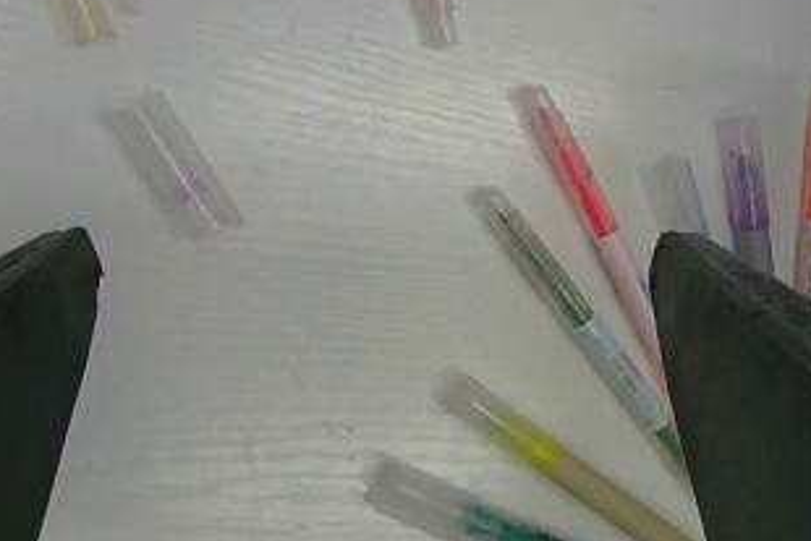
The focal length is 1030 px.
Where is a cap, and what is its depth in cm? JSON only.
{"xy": [163, 152], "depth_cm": 27.2}
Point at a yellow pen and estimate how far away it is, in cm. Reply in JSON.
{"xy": [466, 398], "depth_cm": 31.1}
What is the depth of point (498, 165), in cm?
31.5
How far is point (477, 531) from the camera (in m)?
0.308
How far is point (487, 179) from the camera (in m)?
0.313
